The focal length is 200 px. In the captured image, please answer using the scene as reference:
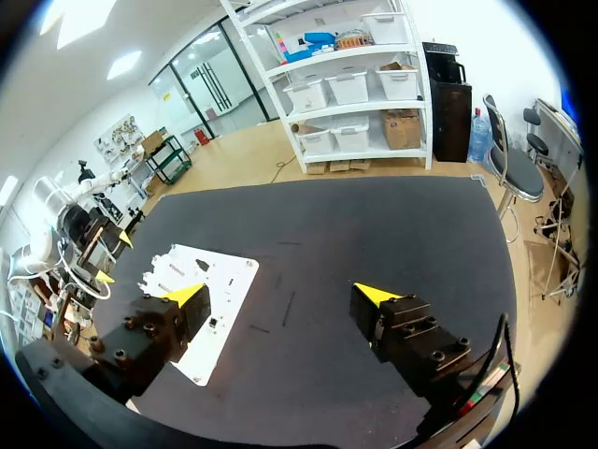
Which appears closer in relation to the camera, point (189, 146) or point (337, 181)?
point (337, 181)

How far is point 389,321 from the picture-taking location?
66mm

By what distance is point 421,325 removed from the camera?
0.199ft

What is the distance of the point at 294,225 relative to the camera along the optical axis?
0.388 meters

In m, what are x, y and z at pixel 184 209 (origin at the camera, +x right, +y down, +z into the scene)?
(-0.361, -0.034, 0.627)

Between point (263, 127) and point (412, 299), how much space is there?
10.929 feet

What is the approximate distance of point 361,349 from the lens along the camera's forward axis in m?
0.199

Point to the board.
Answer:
[178,266]

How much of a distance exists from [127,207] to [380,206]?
4.087 meters

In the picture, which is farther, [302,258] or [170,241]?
[170,241]

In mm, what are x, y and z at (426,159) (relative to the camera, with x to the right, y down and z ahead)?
(1045, -446, 1175)

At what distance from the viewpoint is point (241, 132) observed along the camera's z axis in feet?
10.683

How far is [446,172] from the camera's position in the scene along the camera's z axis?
1114 mm

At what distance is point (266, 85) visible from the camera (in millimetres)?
1220

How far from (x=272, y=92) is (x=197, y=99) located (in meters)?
2.836

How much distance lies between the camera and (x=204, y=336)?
0.281m

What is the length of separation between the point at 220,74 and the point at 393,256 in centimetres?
374.8
